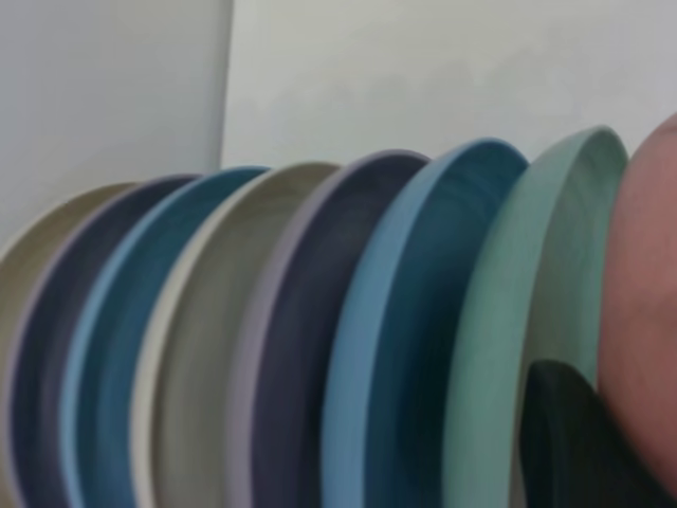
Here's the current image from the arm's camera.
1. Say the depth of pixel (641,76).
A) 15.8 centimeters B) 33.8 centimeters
B) 33.8 centimeters
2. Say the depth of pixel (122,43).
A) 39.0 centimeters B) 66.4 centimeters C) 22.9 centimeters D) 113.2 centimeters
A) 39.0 centimeters
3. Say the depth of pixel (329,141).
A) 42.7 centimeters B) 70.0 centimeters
A) 42.7 centimeters
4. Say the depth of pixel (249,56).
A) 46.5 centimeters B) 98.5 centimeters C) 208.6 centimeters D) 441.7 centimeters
A) 46.5 centimeters
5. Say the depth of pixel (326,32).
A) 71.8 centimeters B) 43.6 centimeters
B) 43.6 centimeters
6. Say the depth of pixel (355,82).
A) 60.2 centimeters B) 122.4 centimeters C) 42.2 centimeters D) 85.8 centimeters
C) 42.2 centimeters
